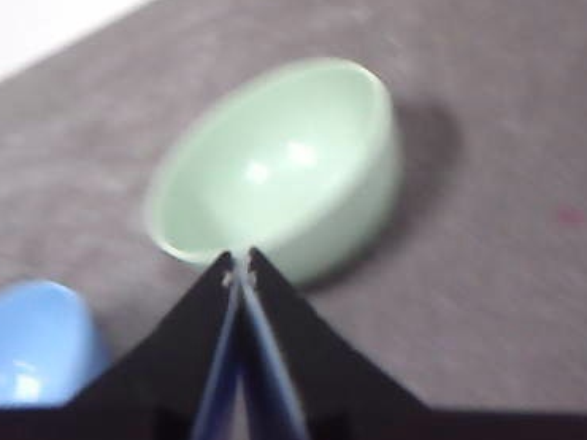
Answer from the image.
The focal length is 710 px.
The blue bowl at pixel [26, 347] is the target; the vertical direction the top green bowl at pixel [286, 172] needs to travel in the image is down.
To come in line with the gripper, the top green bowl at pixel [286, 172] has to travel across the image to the left.
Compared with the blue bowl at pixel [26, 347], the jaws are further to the right in the image.
